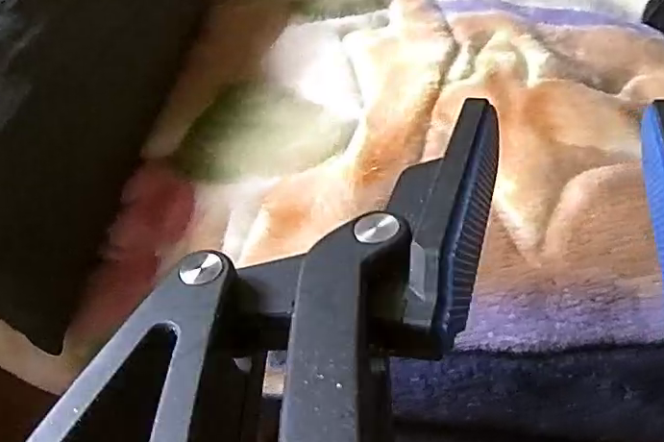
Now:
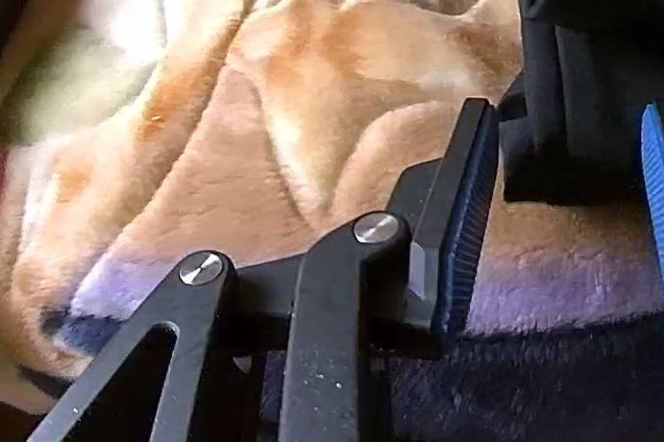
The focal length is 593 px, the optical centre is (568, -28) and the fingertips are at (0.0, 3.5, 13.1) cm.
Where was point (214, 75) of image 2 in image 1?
[423, 135]
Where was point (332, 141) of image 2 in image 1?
[541, 194]
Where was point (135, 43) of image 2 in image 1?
[333, 101]
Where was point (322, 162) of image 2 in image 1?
[535, 210]
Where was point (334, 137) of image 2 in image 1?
[543, 191]
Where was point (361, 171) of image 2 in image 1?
[567, 217]
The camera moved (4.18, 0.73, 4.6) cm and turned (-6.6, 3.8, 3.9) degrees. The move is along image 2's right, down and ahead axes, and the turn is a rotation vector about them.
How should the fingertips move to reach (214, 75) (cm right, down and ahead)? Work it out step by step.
Match in image 1: (423, 135)
Lens distortion: too large to triangulate
Depth ≈ 14.3 cm
Right of the camera ≈ -9.9 cm
Down from the camera ≈ 2.9 cm
From the fingertips = (right, down, depth) − fingertips = (-9.9, 2.9, 14.3) − (0.0, 3.5, 13.1) = (-9.9, -0.6, 1.2) cm
Would closing now pinch that exact spot? no
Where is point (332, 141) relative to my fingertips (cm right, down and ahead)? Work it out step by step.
Match in image 1: (541, 194)
Lens distortion: too large to triangulate
Depth ≈ 13.2 cm
Right of the camera ≈ -5.8 cm
Down from the camera ≈ 4.1 cm
From the fingertips = (right, down, depth) − fingertips = (-5.8, 4.1, 13.2) − (0.0, 3.5, 13.1) = (-5.8, 0.6, 0.1) cm
Would closing now pinch that exact spot? no
